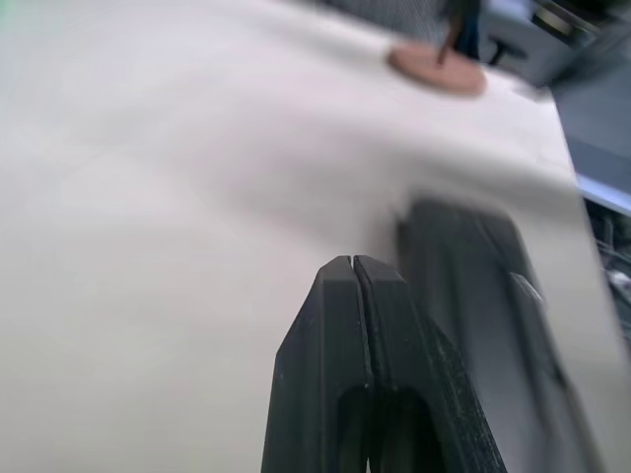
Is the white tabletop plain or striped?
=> Plain
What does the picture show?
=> A closed black gripper points over a pale tabletop, with a blurry dark object beside it and a round brown base near the far edge.
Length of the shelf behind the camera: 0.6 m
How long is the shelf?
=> 0.6 m
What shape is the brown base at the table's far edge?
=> The brown base is round and flat, like a disc.
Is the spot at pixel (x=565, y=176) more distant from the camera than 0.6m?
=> no
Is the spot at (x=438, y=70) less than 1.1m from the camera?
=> yes
